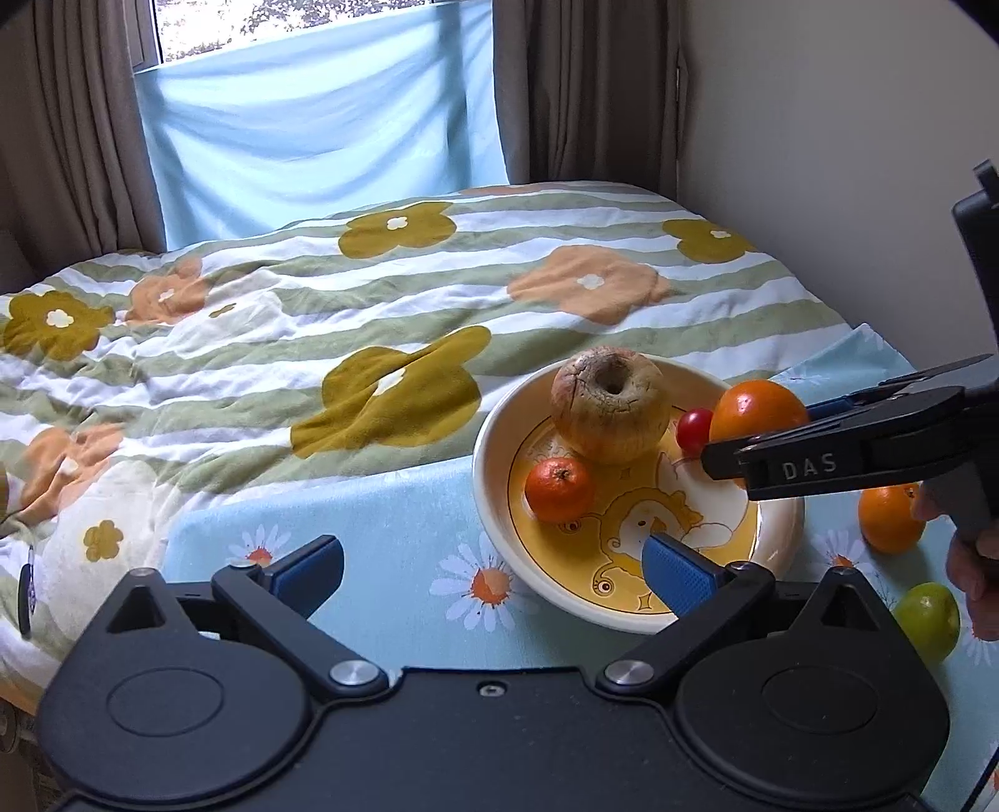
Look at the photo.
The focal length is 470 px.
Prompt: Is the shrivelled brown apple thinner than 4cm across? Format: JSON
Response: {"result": false}

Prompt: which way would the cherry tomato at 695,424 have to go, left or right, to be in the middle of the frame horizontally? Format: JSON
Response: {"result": "left"}

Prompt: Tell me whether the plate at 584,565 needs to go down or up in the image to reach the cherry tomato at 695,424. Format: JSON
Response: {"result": "up"}

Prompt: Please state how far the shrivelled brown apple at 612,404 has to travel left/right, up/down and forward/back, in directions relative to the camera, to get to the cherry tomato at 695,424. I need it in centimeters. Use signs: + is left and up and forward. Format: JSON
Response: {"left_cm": -6.4, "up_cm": -1.0, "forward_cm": 3.0}

